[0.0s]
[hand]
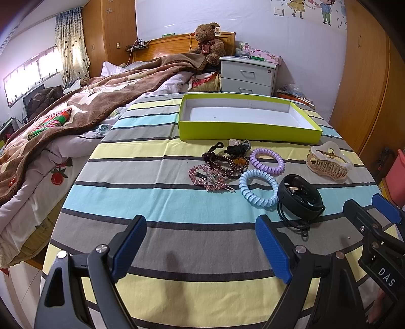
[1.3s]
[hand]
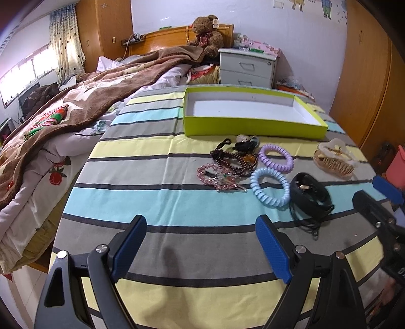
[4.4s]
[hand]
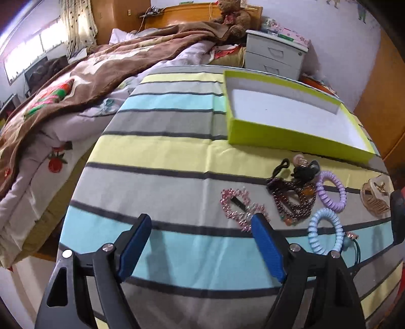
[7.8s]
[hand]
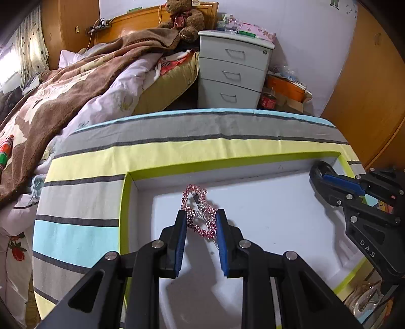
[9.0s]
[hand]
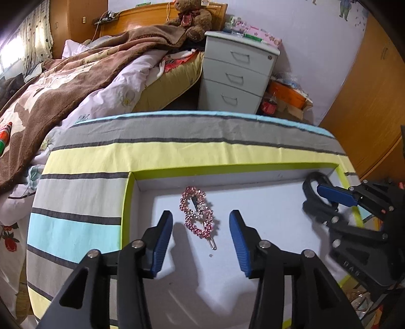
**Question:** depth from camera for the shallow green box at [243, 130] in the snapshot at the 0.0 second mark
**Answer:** 0.234 meters.

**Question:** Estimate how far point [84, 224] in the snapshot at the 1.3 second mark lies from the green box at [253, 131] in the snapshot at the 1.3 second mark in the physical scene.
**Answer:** 0.272 meters.

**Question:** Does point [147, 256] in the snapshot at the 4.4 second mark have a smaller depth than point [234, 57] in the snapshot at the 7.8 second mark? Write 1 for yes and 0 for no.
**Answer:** 1

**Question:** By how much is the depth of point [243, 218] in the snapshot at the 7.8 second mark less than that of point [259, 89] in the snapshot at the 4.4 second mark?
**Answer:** 0.101 meters.

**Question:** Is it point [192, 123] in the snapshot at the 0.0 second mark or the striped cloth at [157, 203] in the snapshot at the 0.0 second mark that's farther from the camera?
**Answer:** Point [192, 123] in the snapshot at the 0.0 second mark.

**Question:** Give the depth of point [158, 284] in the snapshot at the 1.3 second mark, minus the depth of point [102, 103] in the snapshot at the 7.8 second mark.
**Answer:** -0.234 meters.

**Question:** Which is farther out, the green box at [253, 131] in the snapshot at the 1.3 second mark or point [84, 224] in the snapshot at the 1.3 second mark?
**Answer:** The green box at [253, 131] in the snapshot at the 1.3 second mark.

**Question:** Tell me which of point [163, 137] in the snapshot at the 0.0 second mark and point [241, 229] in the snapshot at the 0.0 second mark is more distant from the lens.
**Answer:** Point [163, 137] in the snapshot at the 0.0 second mark.

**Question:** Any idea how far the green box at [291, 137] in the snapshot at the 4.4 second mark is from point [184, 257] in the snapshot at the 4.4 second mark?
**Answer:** 0.157 meters.

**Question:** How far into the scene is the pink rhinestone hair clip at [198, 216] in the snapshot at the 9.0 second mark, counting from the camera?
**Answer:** 0.139 meters.

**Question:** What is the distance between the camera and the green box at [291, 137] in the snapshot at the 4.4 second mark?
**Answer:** 0.144 meters.

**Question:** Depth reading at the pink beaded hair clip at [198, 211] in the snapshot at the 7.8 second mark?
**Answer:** 0.132 meters.

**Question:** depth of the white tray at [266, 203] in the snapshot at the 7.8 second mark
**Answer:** 0.146 meters.

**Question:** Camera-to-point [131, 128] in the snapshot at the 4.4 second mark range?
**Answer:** 0.186 meters.

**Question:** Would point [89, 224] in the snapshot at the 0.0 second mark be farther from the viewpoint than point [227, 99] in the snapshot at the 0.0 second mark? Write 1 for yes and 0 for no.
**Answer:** 0

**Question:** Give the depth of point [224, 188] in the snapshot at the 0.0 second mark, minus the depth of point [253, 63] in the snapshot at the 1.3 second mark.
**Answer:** -0.624 meters.

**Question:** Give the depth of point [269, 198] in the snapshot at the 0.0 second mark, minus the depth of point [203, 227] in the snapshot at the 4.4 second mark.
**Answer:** 0.039 meters.

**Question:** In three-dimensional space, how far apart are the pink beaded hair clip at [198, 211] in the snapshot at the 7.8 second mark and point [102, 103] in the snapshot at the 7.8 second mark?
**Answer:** 0.416 meters.

